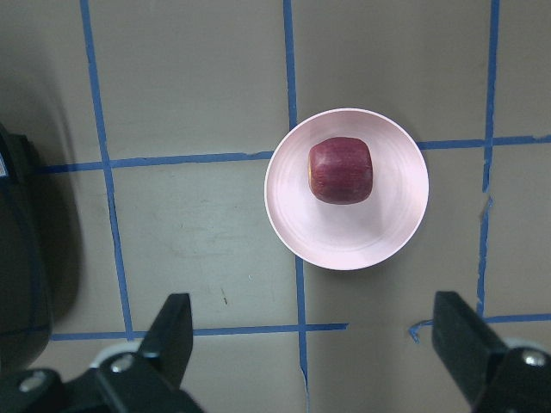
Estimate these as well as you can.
Query: Before I do anything, I need to know how wide the apple is. Measure in mm.
Result: 68mm
Query: how wide the plate is? Measure in mm.
Result: 197mm
Query: Need depth of the apple from the camera. Measure in mm.
Result: 426mm
